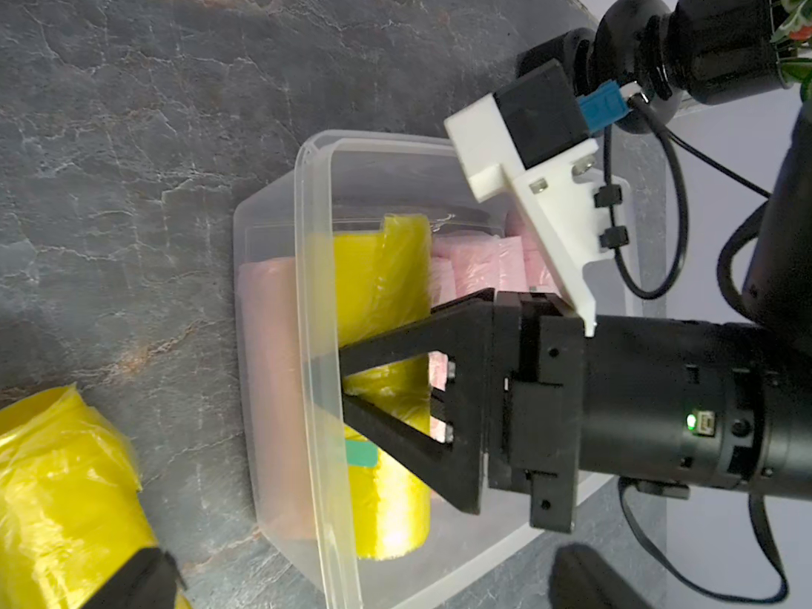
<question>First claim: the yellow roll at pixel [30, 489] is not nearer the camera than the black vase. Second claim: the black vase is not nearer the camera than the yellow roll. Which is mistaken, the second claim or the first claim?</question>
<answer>the first claim</answer>
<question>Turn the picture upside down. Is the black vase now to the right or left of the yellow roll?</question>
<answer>left</answer>
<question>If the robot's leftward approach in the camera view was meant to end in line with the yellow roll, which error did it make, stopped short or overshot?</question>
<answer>stopped short</answer>
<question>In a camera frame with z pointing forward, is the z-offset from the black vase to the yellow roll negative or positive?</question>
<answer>negative</answer>
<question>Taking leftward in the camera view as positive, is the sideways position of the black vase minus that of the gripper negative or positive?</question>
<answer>negative</answer>
